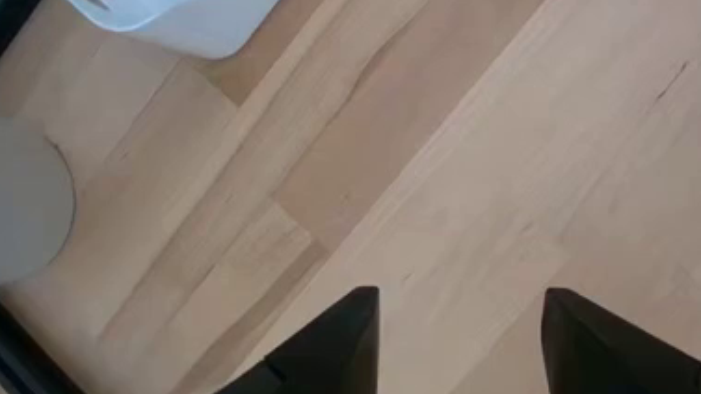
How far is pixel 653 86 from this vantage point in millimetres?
284

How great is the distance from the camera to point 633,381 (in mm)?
66

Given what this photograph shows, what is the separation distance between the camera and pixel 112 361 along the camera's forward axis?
36.1 cm

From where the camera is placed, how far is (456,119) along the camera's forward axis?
1.020 feet

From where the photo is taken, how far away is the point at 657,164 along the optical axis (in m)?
0.281

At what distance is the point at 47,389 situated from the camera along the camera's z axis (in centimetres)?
35.2

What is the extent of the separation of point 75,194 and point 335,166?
6.40 inches

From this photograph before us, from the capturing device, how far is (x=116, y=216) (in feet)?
1.195

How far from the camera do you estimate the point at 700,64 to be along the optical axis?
27.8 centimetres

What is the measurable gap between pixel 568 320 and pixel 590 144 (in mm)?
226

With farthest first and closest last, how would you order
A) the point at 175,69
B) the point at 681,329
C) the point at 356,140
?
the point at 175,69 > the point at 356,140 > the point at 681,329

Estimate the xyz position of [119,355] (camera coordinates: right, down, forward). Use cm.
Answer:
(-13.3, 9.3, 35.9)

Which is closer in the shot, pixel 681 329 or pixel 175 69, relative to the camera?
pixel 681 329

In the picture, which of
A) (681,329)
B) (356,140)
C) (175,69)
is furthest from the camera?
(175,69)

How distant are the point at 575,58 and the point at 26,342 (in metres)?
0.352

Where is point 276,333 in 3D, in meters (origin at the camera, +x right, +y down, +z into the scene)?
(-0.040, 0.075, 0.333)

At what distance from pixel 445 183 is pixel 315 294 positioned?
0.304ft

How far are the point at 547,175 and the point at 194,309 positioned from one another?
0.208 m

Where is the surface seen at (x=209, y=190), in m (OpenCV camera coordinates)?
(-0.079, -0.003, 0.348)

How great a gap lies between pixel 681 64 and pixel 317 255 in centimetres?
20.9

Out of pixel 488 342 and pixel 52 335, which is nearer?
pixel 488 342

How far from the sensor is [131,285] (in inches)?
14.15

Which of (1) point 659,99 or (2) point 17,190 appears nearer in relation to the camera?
(1) point 659,99
